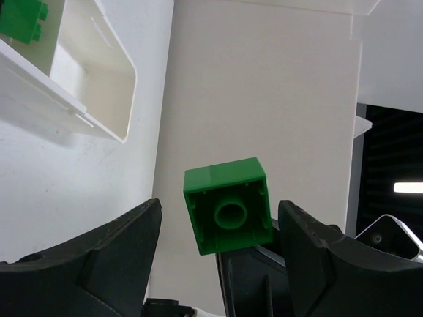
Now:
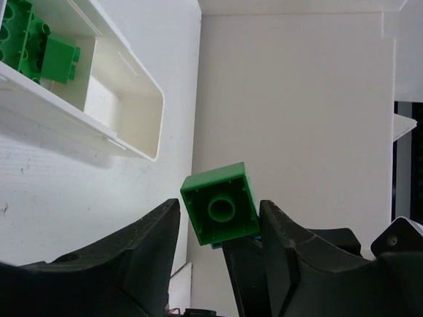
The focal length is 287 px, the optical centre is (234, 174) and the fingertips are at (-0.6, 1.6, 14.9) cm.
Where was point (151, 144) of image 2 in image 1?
[120, 124]
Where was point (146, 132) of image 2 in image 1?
[114, 111]
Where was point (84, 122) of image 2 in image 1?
[50, 90]
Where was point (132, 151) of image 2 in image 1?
[100, 130]
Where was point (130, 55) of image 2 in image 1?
[104, 22]
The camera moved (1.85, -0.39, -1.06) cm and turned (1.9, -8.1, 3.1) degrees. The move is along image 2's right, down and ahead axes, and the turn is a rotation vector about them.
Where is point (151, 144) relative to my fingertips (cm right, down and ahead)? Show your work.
Same point in image 1: (120, 124)
Lens distortion: small
With the camera's turn undone = (120, 124) rotated by (-1.9, 8.1, -3.1) degrees = (163, 141)
Disparity in x = 163 - 151 = 12 px
Pixels from centre = 163 - 234 = -71 px
Depth = (focal length * move right - pixels from centre * move ahead) / disparity = (287 * 1.85 - (-71) * (-1.06)) / 12 = (530.95 - 75.26) / 12 = 455.69 / 12 = 38.0 cm
Right of the camera = (x - centre x) * depth / focal length = (151 - 234) * 38.0 / 287 = -11.0 cm
Down from the camera = (y - centre y) * depth / focal length = (144 - 174) * 38.0 / 287 = -4.0 cm
From the fingertips = (right, down, depth) - fingertips = (-11.0, -4.0, 38.0) - (-0.6, 1.6, 14.9) = (-10.4, -5.6, 23.1) cm
Between the fingers? no
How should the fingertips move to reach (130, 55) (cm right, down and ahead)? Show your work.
Same point in image 1: (104, 22)
Lens distortion: small
With the camera's turn undone = (104, 22) rotated by (-1.9, 8.1, -3.1) degrees = (145, 47)
Disparity in x = 145 - 130 = 15 px
Pixels from centre = 145 - 234 = -89 px
Depth = (focal length * move right - pixels from centre * move ahead) / disparity = (287 * 1.85 - (-89) * (-1.06)) / 15 = (530.95 - 94.34) / 15 = 436.61 / 15 = 29.1 cm
Right of the camera = (x - centre x) * depth / focal length = (130 - 234) * 29.1 / 287 = -10.5 cm
Down from the camera = (y - centre y) * depth / focal length = (55 - 174) * 29.1 / 287 = -12.1 cm
From the fingertips = (right, down, depth) - fingertips = (-10.5, -12.1, 29.1) - (-0.6, 1.6, 14.9) = (-9.9, -13.7, 14.2) cm
Between the fingers? no
